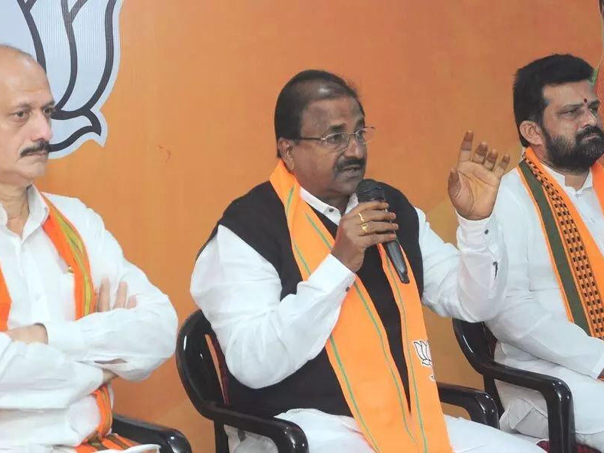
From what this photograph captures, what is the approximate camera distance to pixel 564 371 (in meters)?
3.30

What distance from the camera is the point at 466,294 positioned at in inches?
117

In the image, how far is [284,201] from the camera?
2.94 m

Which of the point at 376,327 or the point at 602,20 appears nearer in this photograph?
the point at 376,327

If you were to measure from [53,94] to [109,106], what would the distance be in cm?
22

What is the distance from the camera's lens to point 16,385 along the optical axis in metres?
2.29

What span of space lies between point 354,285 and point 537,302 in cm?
89

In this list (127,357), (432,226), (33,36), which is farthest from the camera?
(432,226)

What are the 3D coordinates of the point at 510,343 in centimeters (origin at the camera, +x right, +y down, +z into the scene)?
(78, 44, 341)

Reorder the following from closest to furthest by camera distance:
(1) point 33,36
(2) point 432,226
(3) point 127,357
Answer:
(3) point 127,357, (1) point 33,36, (2) point 432,226

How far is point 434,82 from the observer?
4.25 meters

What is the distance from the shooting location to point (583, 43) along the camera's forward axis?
468cm

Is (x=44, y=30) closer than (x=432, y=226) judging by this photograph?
Yes

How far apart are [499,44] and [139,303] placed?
8.36 feet

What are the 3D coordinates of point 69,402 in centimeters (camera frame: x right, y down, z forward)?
(-62, 47, 238)

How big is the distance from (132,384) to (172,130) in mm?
988

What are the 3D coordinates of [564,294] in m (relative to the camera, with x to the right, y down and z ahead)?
(1.00, 0.26, 3.46)

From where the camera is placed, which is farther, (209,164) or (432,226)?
(432,226)

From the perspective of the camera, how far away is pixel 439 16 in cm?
427

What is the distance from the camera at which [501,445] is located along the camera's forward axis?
272 cm

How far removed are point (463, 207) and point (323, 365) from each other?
0.67 metres

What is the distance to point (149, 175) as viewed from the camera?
3459 millimetres

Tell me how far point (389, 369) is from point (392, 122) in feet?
5.30
